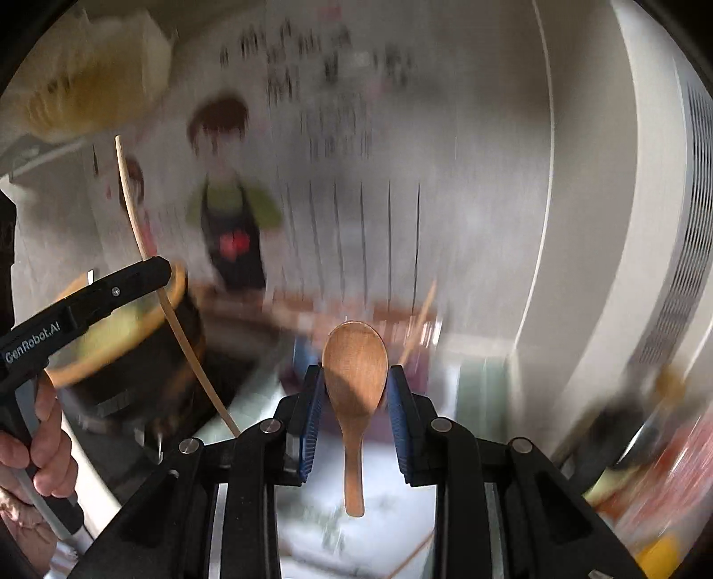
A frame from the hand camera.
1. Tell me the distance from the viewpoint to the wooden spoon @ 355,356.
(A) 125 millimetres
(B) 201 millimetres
A
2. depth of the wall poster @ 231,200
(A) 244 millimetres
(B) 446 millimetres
B
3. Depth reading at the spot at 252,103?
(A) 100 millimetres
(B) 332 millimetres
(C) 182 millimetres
B
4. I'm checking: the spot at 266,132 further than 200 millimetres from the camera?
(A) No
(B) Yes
B
